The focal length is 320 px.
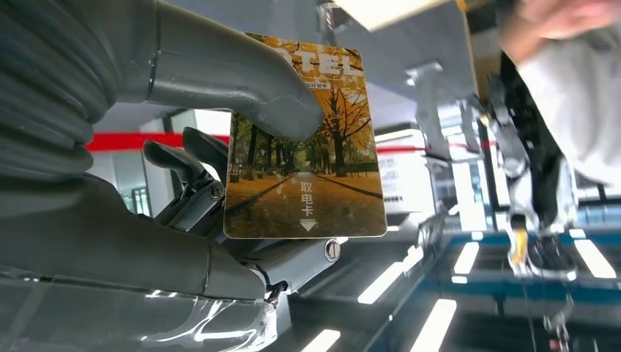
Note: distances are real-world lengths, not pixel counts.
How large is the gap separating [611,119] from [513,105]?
116.4cm

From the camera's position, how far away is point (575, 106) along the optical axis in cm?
62.4

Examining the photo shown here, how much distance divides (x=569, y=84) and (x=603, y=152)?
15.1 cm

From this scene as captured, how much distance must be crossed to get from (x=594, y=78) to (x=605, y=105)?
0.06 metres

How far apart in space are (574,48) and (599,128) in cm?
16.3

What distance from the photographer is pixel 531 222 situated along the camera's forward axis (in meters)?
1.62

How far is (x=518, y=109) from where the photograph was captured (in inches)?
64.25

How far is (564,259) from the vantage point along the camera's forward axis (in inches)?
70.77

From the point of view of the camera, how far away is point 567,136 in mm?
649

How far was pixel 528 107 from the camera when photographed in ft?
5.38

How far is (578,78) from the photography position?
60.9 centimetres

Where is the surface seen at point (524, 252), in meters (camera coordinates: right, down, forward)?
(1.245, 0.418, 1.807)

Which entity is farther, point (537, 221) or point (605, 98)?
point (537, 221)

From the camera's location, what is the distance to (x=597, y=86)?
0.60 m

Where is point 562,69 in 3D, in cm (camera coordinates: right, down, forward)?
(49.9, -21.9, 61.5)

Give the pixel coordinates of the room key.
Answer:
(307, 183)

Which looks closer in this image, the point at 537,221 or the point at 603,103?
the point at 603,103
